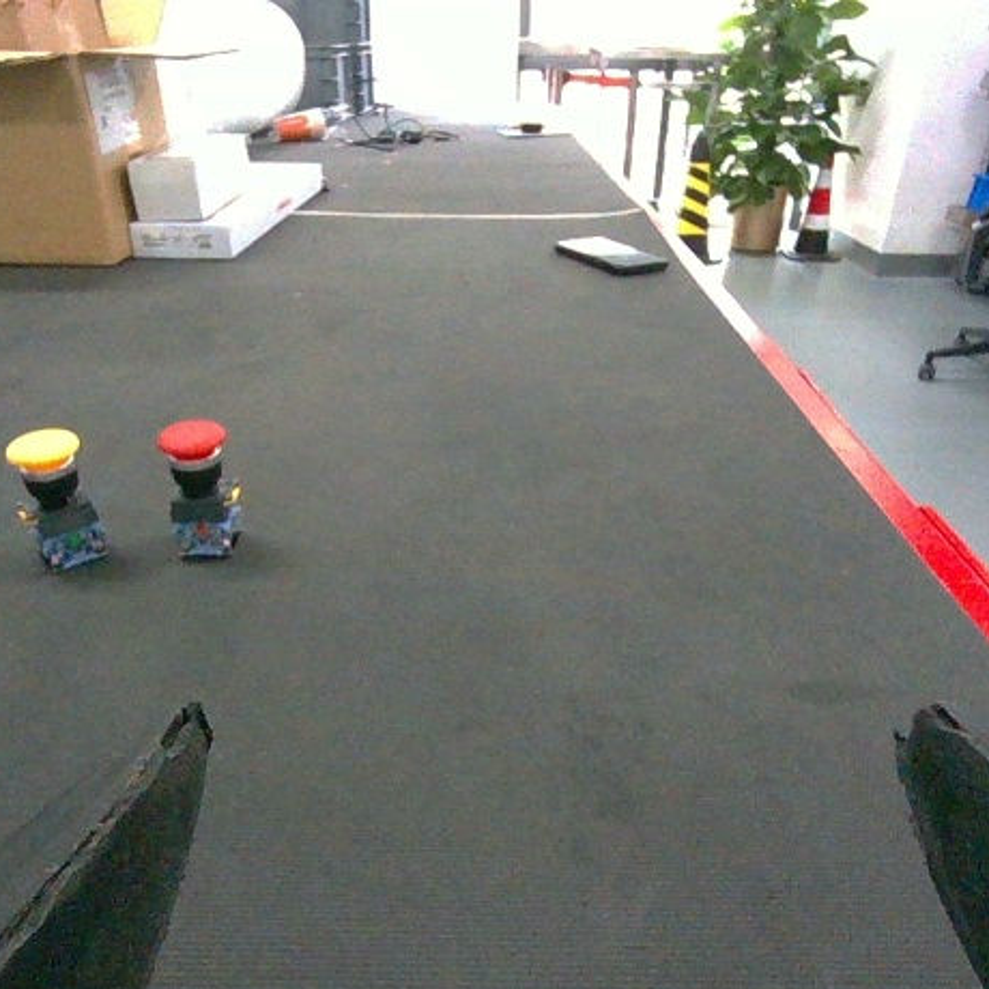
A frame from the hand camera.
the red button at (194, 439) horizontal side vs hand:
Left.
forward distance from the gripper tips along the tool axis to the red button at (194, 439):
0.373 m.
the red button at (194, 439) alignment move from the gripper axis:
Left by 0.171 m, then down by 0.129 m.
